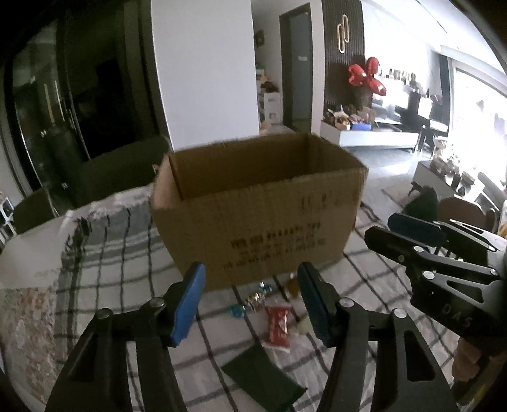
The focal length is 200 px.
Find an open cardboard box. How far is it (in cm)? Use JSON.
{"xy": [253, 215], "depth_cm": 17.9}
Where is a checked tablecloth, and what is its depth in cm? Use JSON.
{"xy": [120, 254], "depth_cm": 30.5}
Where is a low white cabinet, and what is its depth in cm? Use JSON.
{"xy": [374, 136], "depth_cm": 193.6}
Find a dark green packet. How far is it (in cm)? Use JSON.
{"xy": [263, 377], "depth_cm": 15.7}
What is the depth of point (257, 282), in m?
0.26
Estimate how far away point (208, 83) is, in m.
0.95
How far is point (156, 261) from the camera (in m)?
0.29
